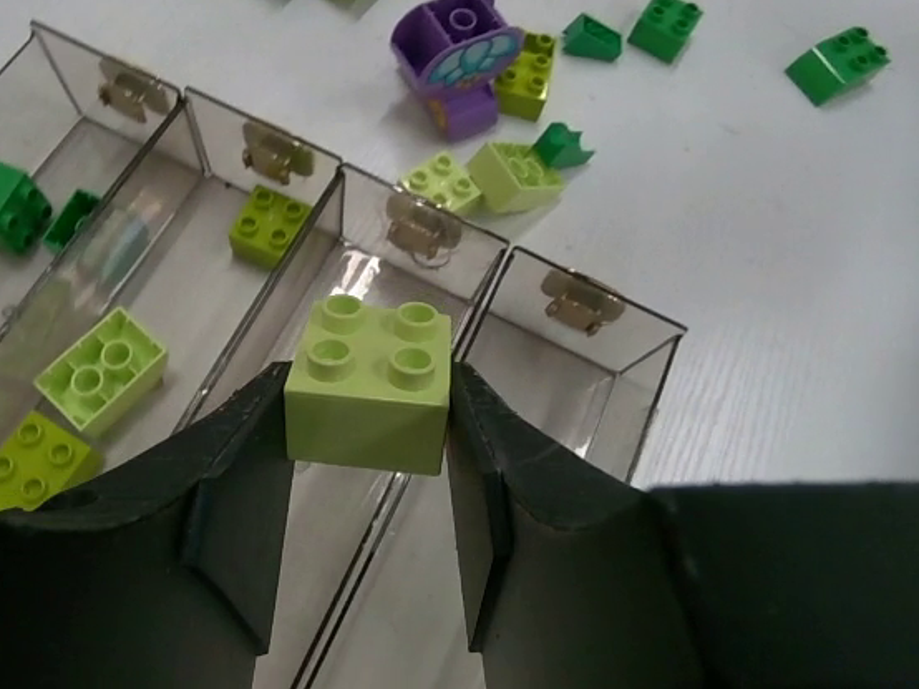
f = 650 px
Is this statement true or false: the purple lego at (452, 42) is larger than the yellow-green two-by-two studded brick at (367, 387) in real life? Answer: true
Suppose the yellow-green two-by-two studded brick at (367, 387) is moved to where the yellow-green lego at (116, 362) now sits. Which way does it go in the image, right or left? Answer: left
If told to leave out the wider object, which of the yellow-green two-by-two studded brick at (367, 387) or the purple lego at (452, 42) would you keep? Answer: the yellow-green two-by-two studded brick
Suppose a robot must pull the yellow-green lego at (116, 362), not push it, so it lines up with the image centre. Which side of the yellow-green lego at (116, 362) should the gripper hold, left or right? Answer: right
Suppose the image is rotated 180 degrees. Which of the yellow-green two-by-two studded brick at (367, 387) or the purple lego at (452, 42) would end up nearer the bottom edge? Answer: the purple lego
